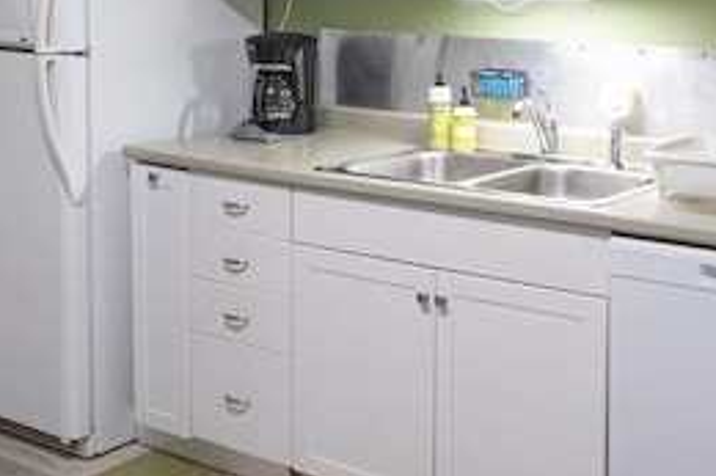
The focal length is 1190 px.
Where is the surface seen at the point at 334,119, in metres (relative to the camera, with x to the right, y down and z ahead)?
(-0.07, -0.38, 3.79)

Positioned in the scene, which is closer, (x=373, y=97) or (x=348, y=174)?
(x=348, y=174)

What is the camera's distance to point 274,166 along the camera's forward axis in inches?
123

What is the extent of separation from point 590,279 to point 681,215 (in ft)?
0.78

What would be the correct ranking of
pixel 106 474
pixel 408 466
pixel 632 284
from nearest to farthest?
1. pixel 632 284
2. pixel 408 466
3. pixel 106 474

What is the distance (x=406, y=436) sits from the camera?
294 centimetres

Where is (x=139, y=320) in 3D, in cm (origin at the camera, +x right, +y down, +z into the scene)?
(-61, 22, 353)

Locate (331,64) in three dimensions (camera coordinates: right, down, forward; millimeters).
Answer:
(-82, -551, 3777)

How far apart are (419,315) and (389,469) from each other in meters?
0.41

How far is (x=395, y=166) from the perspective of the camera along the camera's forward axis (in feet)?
10.6

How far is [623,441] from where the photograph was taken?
2538mm

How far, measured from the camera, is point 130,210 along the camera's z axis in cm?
352

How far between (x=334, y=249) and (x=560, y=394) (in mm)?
702

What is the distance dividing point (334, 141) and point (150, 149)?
533 mm

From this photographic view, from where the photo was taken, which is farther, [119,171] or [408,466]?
[119,171]

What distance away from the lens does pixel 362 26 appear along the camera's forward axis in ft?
12.0

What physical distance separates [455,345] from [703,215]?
0.67 metres

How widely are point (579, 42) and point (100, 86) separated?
1.33 m

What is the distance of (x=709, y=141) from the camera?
2.85 metres

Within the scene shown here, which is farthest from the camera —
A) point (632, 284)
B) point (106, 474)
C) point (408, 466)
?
point (106, 474)

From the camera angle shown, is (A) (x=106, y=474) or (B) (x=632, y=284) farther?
(A) (x=106, y=474)

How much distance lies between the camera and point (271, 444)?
325 centimetres

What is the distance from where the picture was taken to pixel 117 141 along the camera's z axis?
3.47m
